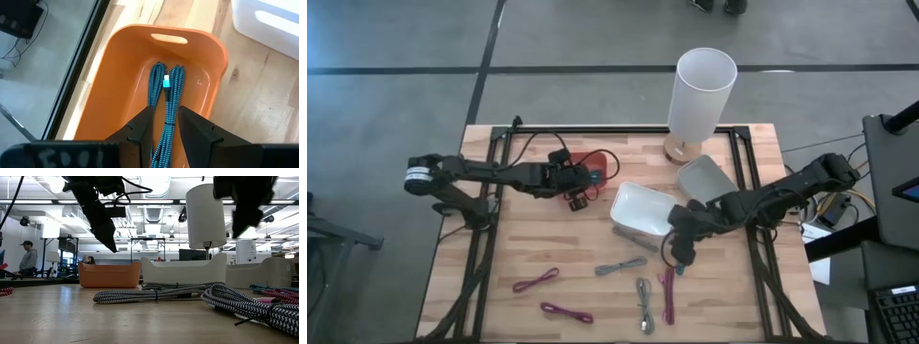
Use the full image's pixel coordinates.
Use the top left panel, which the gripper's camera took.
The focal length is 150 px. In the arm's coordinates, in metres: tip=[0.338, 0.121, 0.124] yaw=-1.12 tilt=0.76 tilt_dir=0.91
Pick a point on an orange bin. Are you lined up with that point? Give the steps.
Orange bin: at (126, 93)
Going straight down, the gripper lands at: (190, 122)
Error right in the image ≈ -0.095 m
Error up in the image ≈ 0.048 m
Image right, in the arm's axes = (cos(yaw), sin(yaw)) = (cos(-1.12), sin(-1.12)) = (0.436, -0.900)
Image up, in the arm's axes = (-sin(yaw), cos(yaw)) = (0.900, 0.436)
Move = error right * image right + error up * image up = -0.095 * (0.436, -0.900) + 0.048 * (0.900, 0.436) = (0.002, 0.106) m
New position = tip + move = (0.338, 0.121) + (0.002, 0.106) = (0.340, 0.227) m
Length of the move = sqrt(0.002^2 + 0.106^2) = 0.106 m
Lined up (within 0.02 m)? 0.106 >= 0.02, so no
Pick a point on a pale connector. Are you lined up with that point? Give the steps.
Pale connector: at (166, 81)
Going straight down, the gripper lands at: (190, 122)
Error right in the image ≈ -0.024 m
Error up in the image ≈ 0.054 m
Image right, in the arm's axes = (cos(yaw), sin(yaw)) = (cos(-1.12), sin(-1.12)) = (0.436, -0.900)
Image up, in the arm's axes = (-sin(yaw), cos(yaw)) = (0.900, 0.436)
Move = error right * image right + error up * image up = -0.024 * (0.436, -0.900) + 0.054 * (0.900, 0.436) = (0.038, 0.045) m
New position = tip + move = (0.338, 0.121) + (0.038, 0.045) = (0.376, 0.166) m
Length of the move = sqrt(0.038^2 + 0.045^2) = 0.059 m
Lined up (within 0.02 m)? 0.059 >= 0.02, so no
